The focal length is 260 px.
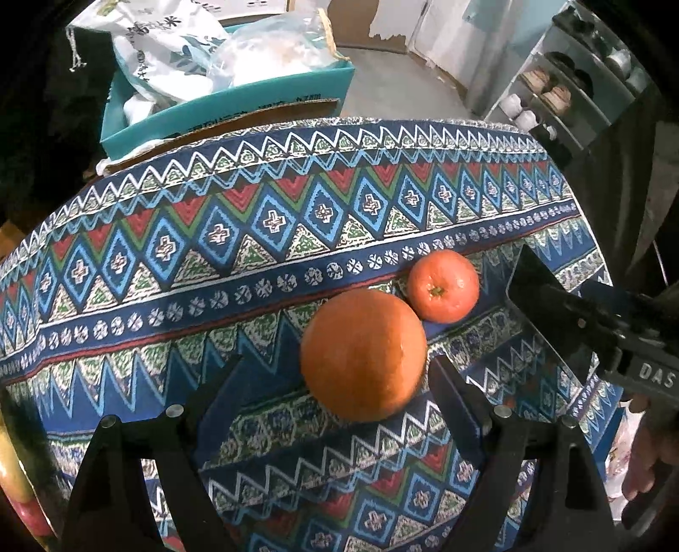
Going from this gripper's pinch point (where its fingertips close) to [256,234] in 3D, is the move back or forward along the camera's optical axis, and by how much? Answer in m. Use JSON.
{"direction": "forward", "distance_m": 0.027}

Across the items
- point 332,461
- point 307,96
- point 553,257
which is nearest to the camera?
point 332,461

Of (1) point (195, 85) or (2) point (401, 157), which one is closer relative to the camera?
(2) point (401, 157)

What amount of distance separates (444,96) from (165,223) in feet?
4.63

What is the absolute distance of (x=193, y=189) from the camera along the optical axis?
0.15 metres

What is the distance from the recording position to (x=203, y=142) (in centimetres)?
15.0

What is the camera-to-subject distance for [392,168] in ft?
0.61

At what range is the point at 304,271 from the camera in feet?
0.53

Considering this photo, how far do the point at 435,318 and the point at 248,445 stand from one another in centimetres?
13.1

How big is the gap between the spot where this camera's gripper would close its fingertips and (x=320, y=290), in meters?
0.04

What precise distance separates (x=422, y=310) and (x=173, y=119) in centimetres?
32.2

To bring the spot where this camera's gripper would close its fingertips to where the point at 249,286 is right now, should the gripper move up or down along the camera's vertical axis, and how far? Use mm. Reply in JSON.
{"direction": "up", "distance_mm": 35}

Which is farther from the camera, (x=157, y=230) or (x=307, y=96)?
(x=307, y=96)

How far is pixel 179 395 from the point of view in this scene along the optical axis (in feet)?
0.39

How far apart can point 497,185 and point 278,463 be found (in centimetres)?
30.8

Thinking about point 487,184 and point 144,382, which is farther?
point 487,184

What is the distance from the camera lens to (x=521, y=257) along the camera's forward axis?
0.645 feet

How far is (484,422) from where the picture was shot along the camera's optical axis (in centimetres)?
6.5

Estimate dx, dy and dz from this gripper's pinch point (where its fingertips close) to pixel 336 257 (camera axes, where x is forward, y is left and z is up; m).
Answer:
(0.037, 0.001, 0.053)

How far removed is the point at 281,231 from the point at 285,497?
167 mm

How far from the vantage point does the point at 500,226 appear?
212mm

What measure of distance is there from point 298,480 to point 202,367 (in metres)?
0.09

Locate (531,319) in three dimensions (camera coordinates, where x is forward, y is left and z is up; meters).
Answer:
(0.177, -0.166, -0.028)

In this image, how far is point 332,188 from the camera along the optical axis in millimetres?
175

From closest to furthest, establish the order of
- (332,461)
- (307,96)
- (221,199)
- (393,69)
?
(332,461)
(221,199)
(307,96)
(393,69)

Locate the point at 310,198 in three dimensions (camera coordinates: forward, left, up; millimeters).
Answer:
(170, 19, 60)

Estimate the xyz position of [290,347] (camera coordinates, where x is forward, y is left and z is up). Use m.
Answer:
(0.146, 0.027, -0.035)
